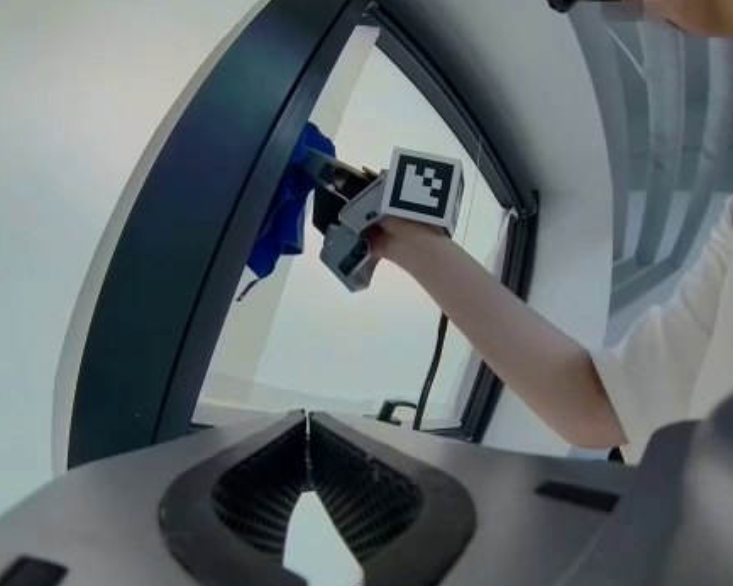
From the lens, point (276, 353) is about 14.0 inches away.
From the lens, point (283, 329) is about 14.1 inches away.
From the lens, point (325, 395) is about 17.0 inches away.
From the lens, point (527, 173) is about 31.7 inches away.
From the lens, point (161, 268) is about 6.1 inches away.
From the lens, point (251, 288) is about 12.4 inches away.
